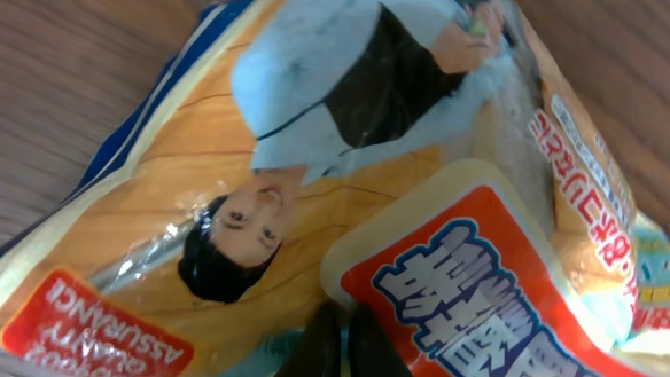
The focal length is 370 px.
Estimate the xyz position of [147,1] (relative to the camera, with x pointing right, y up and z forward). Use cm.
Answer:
(-4.5, 4.5, 9.0)

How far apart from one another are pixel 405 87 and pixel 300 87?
2.4 cm

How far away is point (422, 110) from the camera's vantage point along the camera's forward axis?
8.6 cm

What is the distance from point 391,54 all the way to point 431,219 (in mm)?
40

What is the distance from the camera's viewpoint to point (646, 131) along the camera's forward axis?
12.5 centimetres

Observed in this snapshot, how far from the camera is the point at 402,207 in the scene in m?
0.089

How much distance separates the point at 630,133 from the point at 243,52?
5.05 inches

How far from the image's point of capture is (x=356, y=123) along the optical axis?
0.277 ft

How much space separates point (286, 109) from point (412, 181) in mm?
33

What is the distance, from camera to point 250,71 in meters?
0.081

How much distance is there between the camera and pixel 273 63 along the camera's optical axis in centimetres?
8.2

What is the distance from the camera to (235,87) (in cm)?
8.1

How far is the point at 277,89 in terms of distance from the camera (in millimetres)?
82

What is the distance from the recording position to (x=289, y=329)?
9.2 cm

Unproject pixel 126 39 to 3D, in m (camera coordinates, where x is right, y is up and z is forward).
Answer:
(-0.050, 0.036, 0.090)

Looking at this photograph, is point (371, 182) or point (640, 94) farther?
point (640, 94)

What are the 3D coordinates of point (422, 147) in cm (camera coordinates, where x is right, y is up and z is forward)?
(2.0, 1.0, 8.7)

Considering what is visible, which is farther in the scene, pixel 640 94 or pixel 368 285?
pixel 640 94

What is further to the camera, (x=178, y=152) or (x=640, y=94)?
(x=640, y=94)

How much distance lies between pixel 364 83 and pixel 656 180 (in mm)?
118

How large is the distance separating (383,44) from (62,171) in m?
0.082
